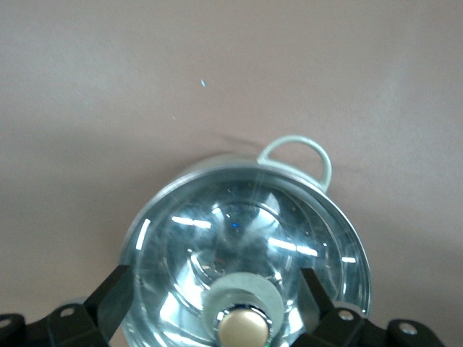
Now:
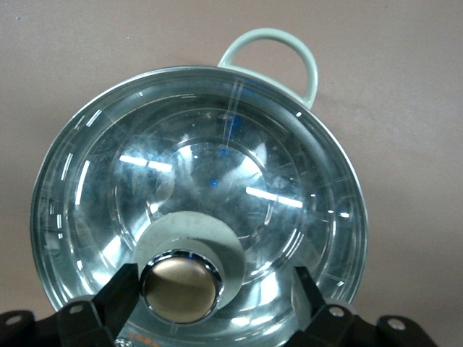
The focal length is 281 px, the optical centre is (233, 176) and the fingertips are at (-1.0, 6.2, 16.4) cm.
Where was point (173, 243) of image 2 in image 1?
[233, 298]
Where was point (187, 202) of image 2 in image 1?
[222, 251]
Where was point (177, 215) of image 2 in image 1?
[235, 276]
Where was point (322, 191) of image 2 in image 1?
[332, 241]
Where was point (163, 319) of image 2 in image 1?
out of view
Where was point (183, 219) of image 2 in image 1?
[239, 278]
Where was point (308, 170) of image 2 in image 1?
[320, 226]
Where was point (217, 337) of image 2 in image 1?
out of view
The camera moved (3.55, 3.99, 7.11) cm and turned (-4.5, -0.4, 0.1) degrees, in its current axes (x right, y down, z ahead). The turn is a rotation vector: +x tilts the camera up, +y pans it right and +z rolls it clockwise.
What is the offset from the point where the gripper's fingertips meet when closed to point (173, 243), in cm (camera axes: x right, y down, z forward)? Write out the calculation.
Match in image 1: (233, 298)
Lens distortion: small
With the camera's turn undone = (233, 298) rotated by (4.5, 0.4, -0.1) degrees = (235, 273)
Parallax in x = 235 - 173 = 62 px
Pixels from centre = 235 - 233 = 2 px
Depth = (focal length * move right - pixels from centre * move ahead) / parallax = (281 * 3.55 - 2 * 7.11) / 62 = (997.55 - 14.22) / 62 = 983.33 / 62 = 15.9 cm
Right of the camera = (x - centre x) * depth / focal length = (173 - 233) * 15.9 / 281 = -3.4 cm
Down from the camera = (y - centre y) * depth / focal length = (243 - 176) * 15.9 / 281 = 3.8 cm
Offset = (right, down, depth) - fingertips = (-3.4, 3.8, 15.9) - (-1.0, 6.2, 16.4) = (-2.4, -2.4, -0.5) cm
Between the fingers? no
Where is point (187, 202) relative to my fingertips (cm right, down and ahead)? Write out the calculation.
Match in image 1: (222, 251)
Lens distortion: small
With the camera's turn undone = (222, 251) rotated by (4.5, 0.4, -0.1) degrees = (224, 228)
Parallax in x = 224 - 187 = 37 px
Pixels from centre = 224 - 233 = -9 px
Depth = (focal length * move right - pixels from centre * move ahead) / parallax = (281 * 3.55 - (-9) * 7.11) / 37 = (997.55 - (-63.99)) / 37 = 1061.54 / 37 = 28.7 cm
Right of the camera = (x - centre x) * depth / focal length = (187 - 233) * 28.7 / 281 = -4.7 cm
Down from the camera = (y - centre y) * depth / focal length = (202 - 176) * 28.7 / 281 = 2.7 cm
Offset = (right, down, depth) - fingertips = (-4.7, 2.7, 28.7) - (-1.0, 6.2, 16.4) = (-3.7, -3.5, 12.3) cm
Between the fingers? no
